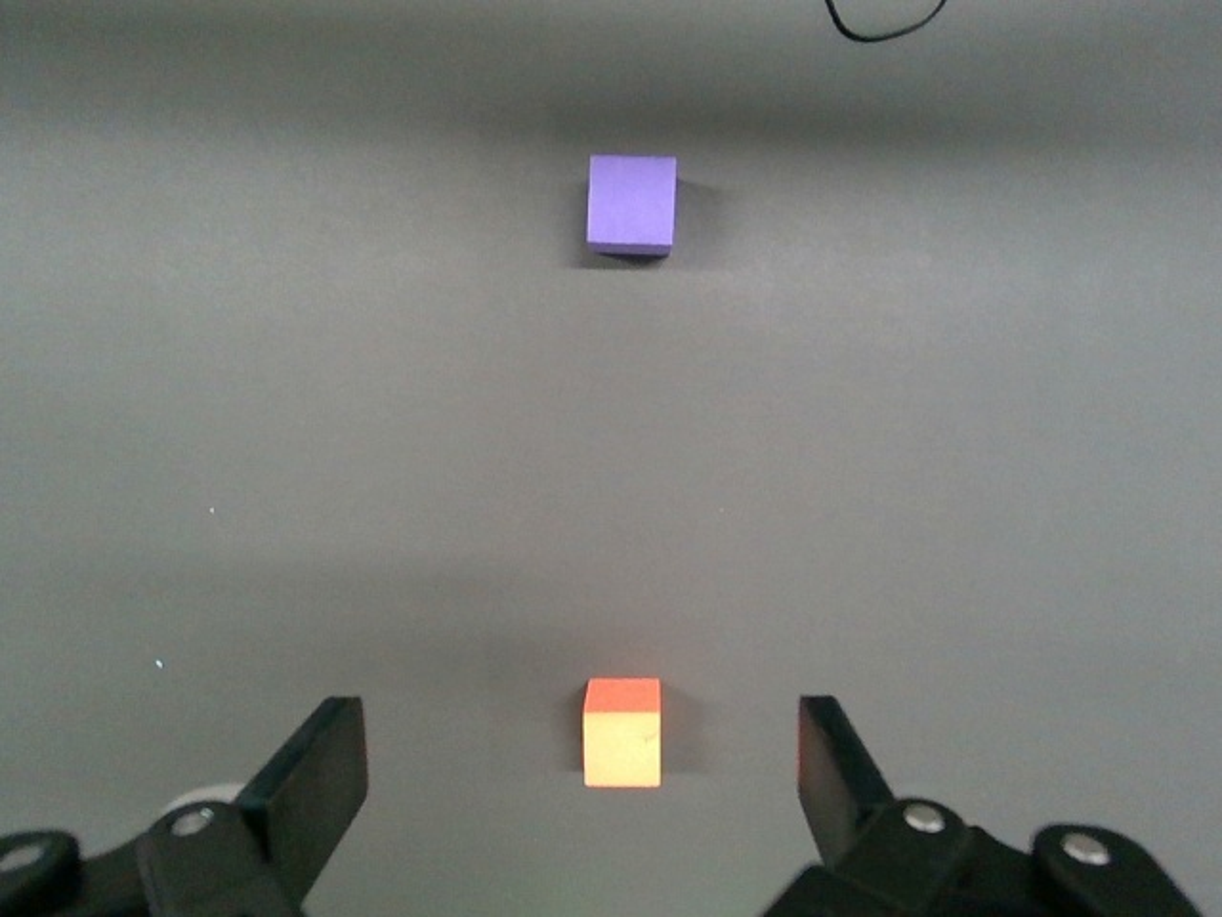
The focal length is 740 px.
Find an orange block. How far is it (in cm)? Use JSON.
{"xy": [621, 732], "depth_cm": 57.4}
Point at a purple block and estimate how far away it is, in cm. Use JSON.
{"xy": [632, 201], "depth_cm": 51.5}
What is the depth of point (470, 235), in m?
0.584
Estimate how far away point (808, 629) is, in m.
0.615
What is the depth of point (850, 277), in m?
0.577
